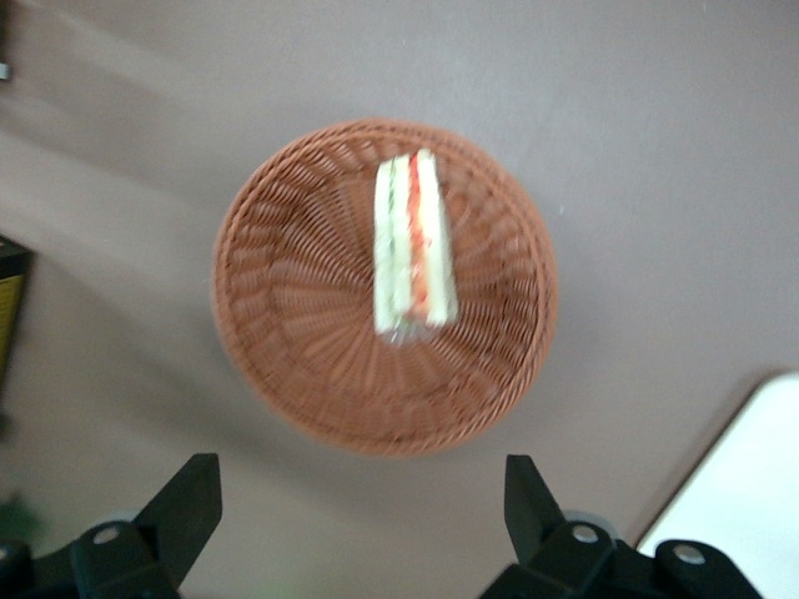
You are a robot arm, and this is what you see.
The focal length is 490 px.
Query: Is the gripper going to be short of the pale triangular sandwich seen at [410, 243] even after moving 4 inches in the direction it points? Write 1 for yes and 0 for no.
Result: 1
Query: The pale triangular sandwich seen at [410, 243]: lateral and vertical shift needed to align the TCP in inches? Leave out the unit. Positive means right and down.
Result: [0.7, -2.6]
Query: Camera-to-round reddish-brown wicker basket seen at [281, 362] range in inches? Leave out the unit.
Result: 18.0
Query: What's the left-right separation from the fingertips to the round reddish-brown wicker basket seen at [281, 362] in inches? Leave out the unit. Count right as positive.
Result: -4.0
